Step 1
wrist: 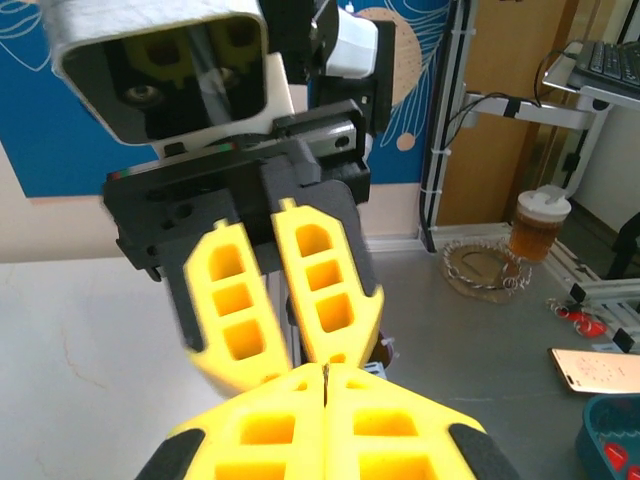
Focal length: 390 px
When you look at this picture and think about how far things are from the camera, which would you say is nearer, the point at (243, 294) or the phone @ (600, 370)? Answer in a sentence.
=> Depth-wise, of the point at (243, 294) and the phone @ (600, 370), the nearer is the point at (243, 294).
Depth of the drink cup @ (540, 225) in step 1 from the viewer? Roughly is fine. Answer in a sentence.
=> The camera sees the drink cup @ (540, 225) in step 1 at a depth of 734 millimeters.
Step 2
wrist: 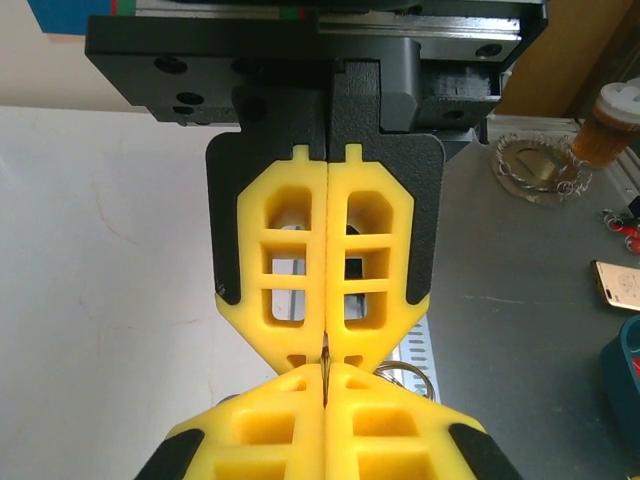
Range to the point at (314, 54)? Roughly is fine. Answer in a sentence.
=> Looking through the camera, the point at (314, 54) is about 82 millimeters away.
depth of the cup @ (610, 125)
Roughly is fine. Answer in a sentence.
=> Along the camera's viewing axis, the cup @ (610, 125) is 645 millimeters out.
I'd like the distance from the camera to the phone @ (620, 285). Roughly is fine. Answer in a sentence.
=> Looking through the camera, the phone @ (620, 285) is about 533 millimeters away.
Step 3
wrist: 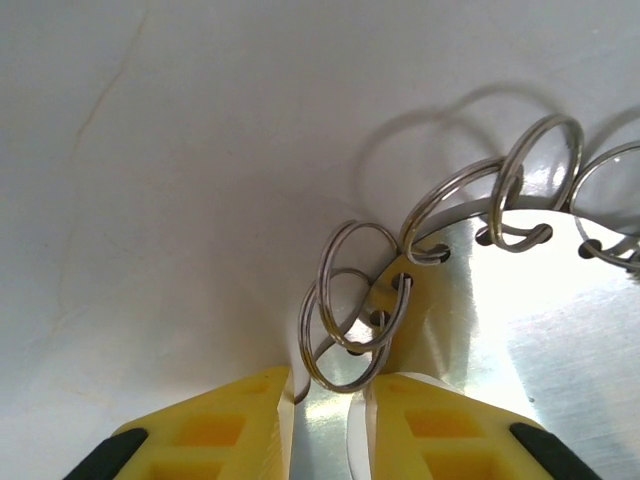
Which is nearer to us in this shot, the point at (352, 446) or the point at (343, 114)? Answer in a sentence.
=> For the point at (352, 446) versus the point at (343, 114), closer to the camera is the point at (343, 114).
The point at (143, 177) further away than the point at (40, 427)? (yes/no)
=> no
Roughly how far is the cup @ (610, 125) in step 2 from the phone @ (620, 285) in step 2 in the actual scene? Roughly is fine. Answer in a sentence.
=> Measured in 3D, the distance from the cup @ (610, 125) in step 2 to the phone @ (620, 285) in step 2 is 284 millimeters.
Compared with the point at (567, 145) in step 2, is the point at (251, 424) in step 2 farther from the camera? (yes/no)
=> no
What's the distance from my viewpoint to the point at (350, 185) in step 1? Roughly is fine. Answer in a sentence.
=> Measured from the camera, the point at (350, 185) in step 1 is 166 millimeters away.
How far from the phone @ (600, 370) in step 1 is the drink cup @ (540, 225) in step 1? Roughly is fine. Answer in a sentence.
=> As the crow flies, the drink cup @ (540, 225) in step 1 to the phone @ (600, 370) in step 1 is 279 millimeters.
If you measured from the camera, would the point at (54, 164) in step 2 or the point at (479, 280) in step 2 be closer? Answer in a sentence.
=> The nearer to the camera, of the point at (54, 164) in step 2 and the point at (479, 280) in step 2, is the point at (479, 280) in step 2.
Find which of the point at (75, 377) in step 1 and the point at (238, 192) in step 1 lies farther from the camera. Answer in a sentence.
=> Between the point at (75, 377) in step 1 and the point at (238, 192) in step 1, the greater distance from the camera belongs to the point at (75, 377) in step 1.
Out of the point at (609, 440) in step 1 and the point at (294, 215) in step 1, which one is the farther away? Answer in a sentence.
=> Between the point at (609, 440) in step 1 and the point at (294, 215) in step 1, the more distant from the lens is the point at (609, 440) in step 1.
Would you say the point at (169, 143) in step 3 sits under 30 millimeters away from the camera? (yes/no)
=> no
